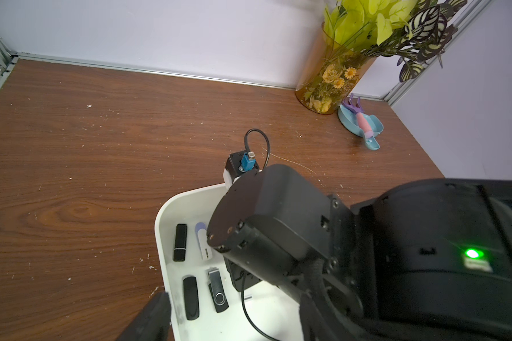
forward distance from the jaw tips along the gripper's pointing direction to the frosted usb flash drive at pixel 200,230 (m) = 0.190
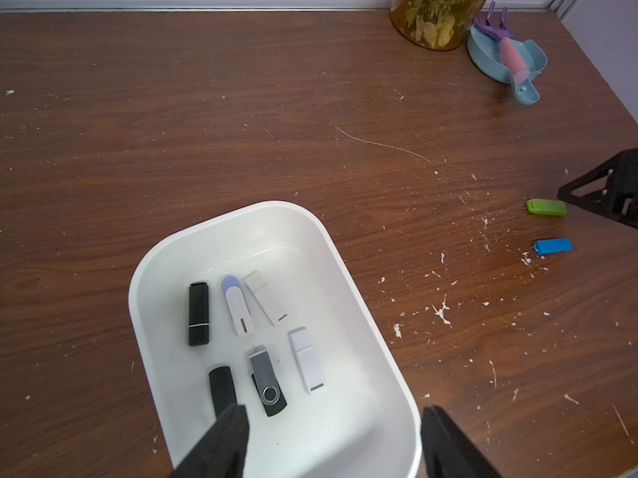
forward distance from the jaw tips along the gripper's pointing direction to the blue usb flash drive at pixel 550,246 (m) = 0.266
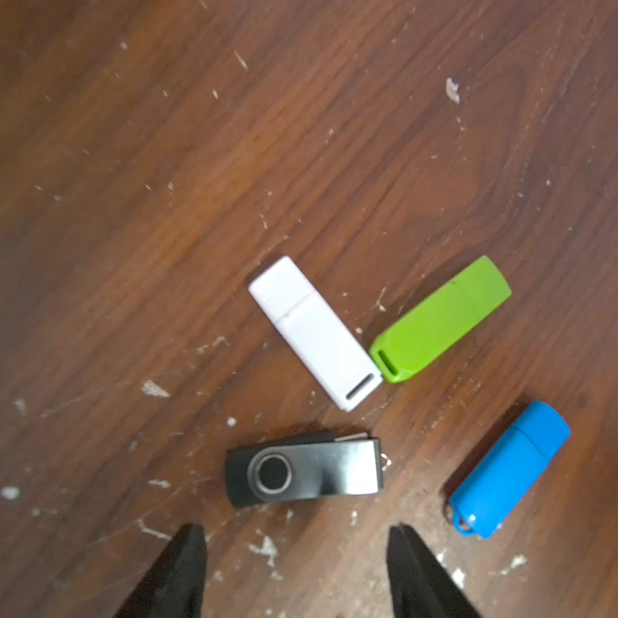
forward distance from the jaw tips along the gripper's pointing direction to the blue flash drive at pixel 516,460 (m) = 0.030
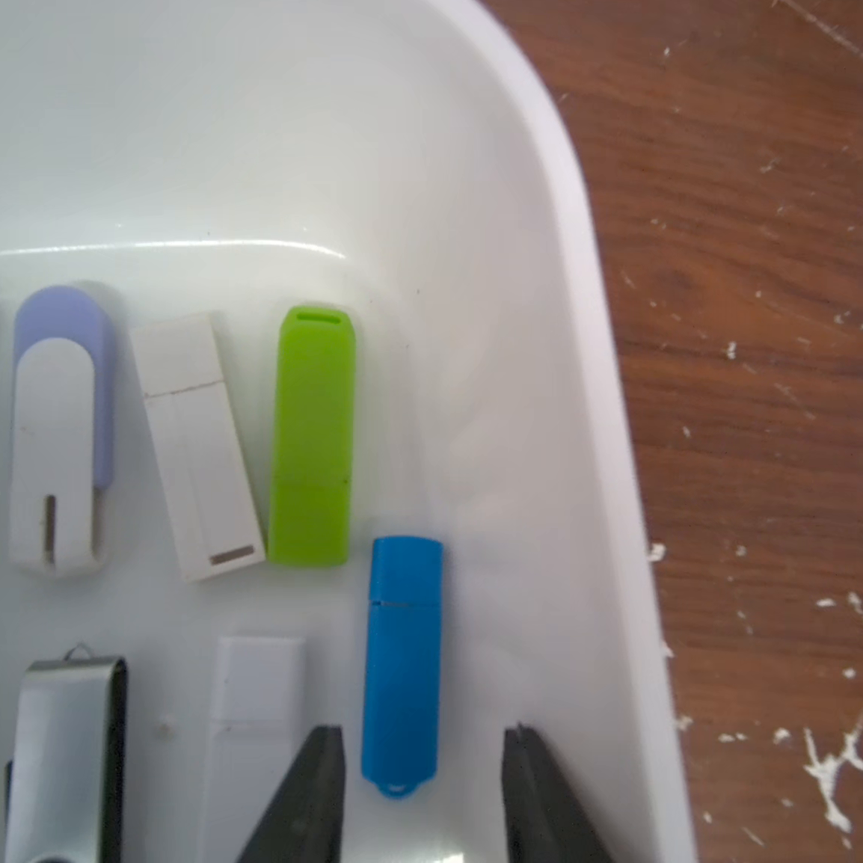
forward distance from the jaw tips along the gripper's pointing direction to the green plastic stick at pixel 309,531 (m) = 0.032
